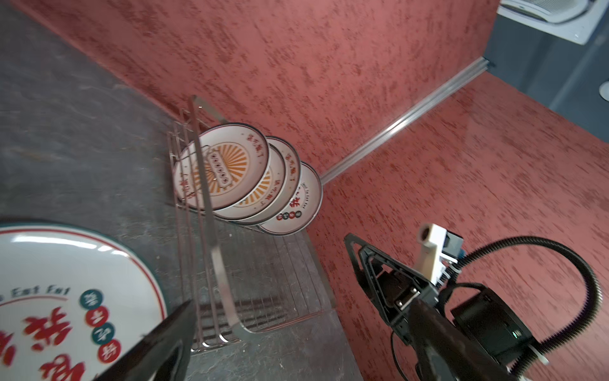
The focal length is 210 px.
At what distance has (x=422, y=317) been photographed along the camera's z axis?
0.08 m

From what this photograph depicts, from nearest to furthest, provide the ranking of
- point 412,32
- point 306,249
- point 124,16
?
1. point 124,16
2. point 412,32
3. point 306,249

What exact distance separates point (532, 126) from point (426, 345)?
995 millimetres

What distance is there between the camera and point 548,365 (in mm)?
538

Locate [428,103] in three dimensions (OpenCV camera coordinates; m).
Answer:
(0.527, -0.331, 0.888)

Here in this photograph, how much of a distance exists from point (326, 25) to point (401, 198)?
60.6cm

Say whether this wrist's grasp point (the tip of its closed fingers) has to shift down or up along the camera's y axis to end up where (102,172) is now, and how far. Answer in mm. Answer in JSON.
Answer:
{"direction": "up", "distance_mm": 73}

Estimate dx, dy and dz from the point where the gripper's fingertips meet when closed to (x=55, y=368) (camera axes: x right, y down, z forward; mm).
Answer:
(-196, 83, 77)

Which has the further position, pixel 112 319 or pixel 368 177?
pixel 368 177

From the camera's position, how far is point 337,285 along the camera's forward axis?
83.2 centimetres

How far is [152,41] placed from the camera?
0.42 m

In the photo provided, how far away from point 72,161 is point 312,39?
515 mm

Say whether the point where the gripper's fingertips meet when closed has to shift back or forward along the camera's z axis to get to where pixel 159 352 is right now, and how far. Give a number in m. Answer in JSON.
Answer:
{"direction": "back", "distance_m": 0.023}

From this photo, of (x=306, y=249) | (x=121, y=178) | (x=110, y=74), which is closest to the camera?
(x=121, y=178)

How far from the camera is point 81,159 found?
28.0cm

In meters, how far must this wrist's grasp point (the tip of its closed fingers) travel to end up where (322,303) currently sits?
0.65

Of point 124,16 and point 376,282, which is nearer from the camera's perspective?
point 376,282

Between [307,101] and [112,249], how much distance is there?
1.890 ft

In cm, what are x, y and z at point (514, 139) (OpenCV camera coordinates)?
(72.4, -15.8, 72.7)

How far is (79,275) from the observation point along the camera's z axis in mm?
210

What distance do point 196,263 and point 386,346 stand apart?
677mm

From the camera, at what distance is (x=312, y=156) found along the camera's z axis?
876mm

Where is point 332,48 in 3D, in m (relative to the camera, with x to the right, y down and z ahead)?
(0.080, -0.348, 0.565)

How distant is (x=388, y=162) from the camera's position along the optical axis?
90.3 cm

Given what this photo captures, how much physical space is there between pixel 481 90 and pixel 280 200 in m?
0.93

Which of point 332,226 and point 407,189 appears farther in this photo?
point 332,226

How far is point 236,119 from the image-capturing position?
617 mm
